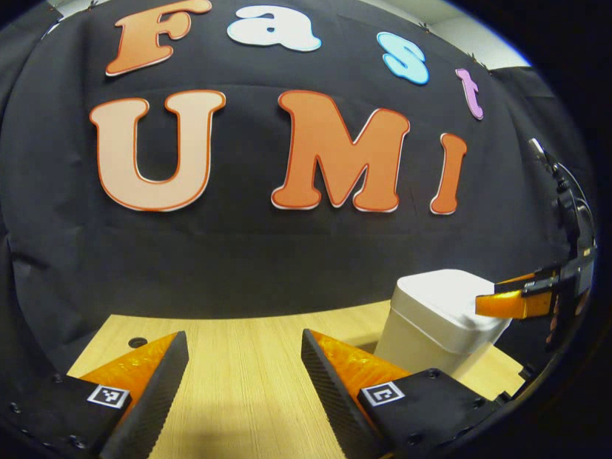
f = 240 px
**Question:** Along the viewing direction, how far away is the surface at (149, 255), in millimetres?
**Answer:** 478 mm

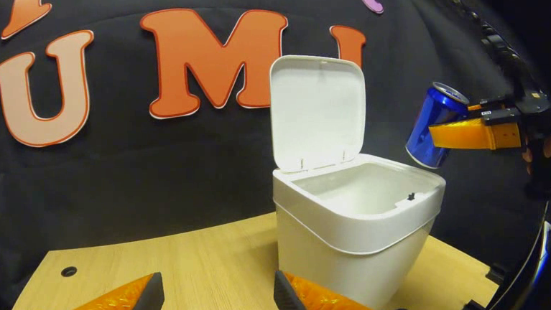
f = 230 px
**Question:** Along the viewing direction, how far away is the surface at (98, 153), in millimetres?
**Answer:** 430 mm

